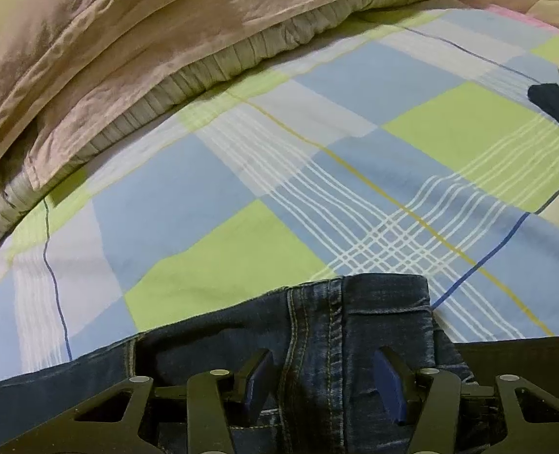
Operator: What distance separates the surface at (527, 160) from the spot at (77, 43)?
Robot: Roughly 494mm in a straight line.
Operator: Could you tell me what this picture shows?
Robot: A dark piece of clothing lies by a pair of black gripper jaws, on a patterned sheet of blue, green and white squares, with pinkish fabric bunched up at the top left.
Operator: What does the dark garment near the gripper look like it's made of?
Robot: It looks like it's made of dark blue denim.
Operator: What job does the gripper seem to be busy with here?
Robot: It seems to be handling a dark denim garment, perhaps to fold or move it.
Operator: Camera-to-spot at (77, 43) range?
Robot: Around 350mm.
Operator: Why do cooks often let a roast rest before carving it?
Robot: Resting helps the meat hold on to its juices when it's cut.
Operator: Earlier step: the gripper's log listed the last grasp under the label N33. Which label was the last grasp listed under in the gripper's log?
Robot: It was listed under N33.
